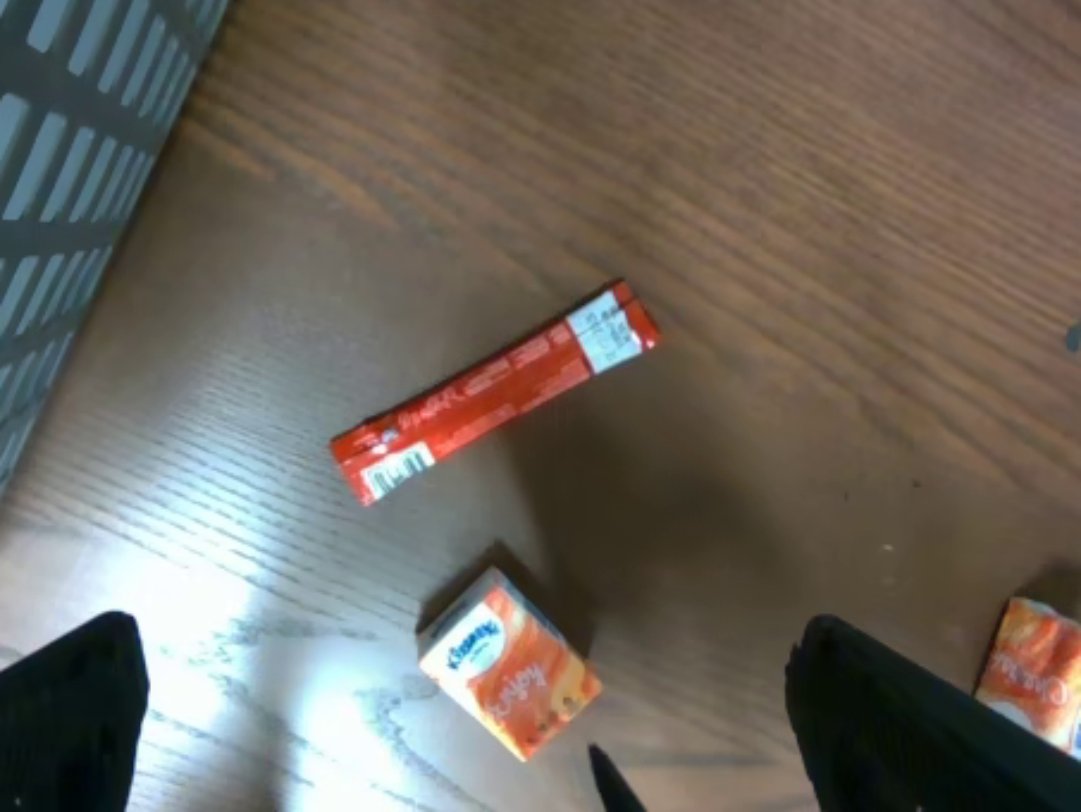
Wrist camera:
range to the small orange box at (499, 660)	35.6 cm
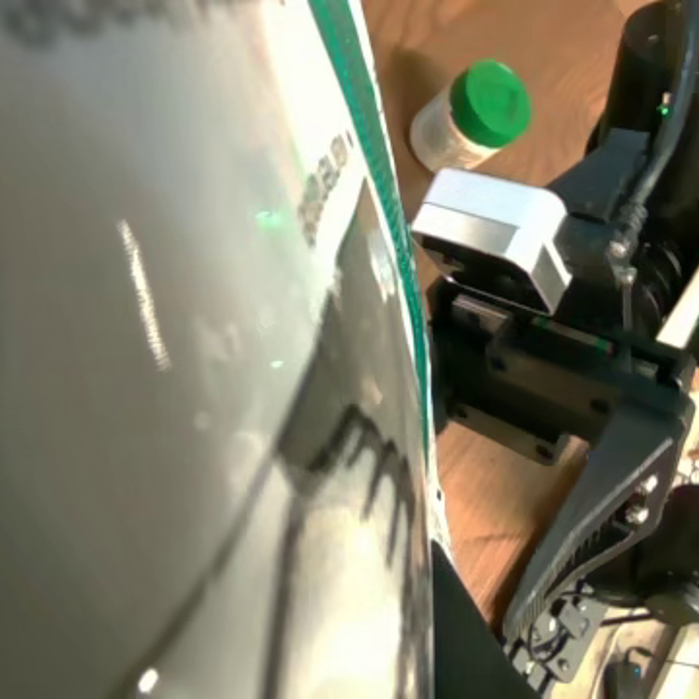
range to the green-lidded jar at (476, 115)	50.2 cm
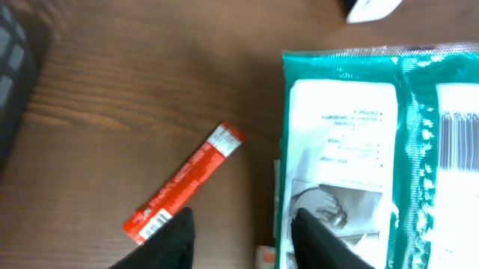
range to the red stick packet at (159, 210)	24.7 cm
